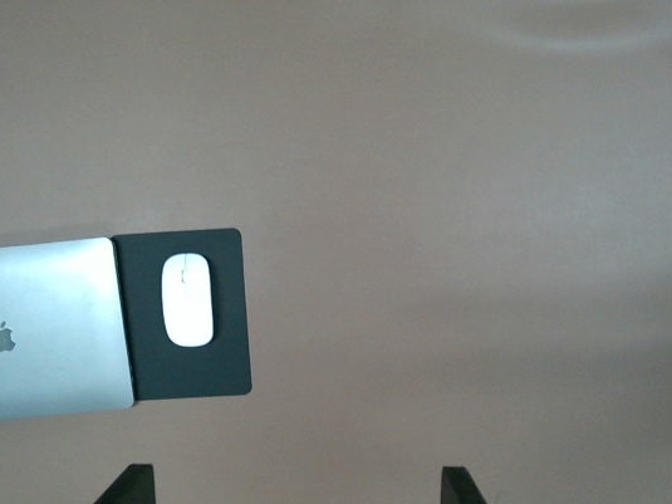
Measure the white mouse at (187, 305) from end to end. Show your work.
Actual span ≈ 11.4 cm
Endpoints: (184, 254), (190, 346)
Apparent span = √((190 - 184)² + (346 - 254)²) = 92 px
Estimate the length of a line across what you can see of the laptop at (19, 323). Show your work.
Actual span ≈ 21.2 cm
Endpoints: (12, 246), (28, 416)
Apparent span = √((28 - 12)² + (416 - 246)²) = 171 px
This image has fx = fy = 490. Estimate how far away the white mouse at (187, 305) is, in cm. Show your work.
Depth = focal length × actual span / apparent span = 490 × 11.4 / 92 = 60.7 cm
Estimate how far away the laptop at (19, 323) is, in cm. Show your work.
Depth = focal length × actual span / apparent span = 490 × 21.2 / 171 = 60.7 cm
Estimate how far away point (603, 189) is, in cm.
59.9
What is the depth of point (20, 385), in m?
0.601
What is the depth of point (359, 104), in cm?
58.4
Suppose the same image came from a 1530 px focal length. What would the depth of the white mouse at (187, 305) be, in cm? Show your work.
Depth = focal length × actual span / apparent span = 1530 × 11.4 / 92 = 189.6 cm
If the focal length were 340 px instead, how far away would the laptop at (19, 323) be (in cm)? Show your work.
Depth = focal length × actual span / apparent span = 340 × 21.2 / 171 = 42.2 cm
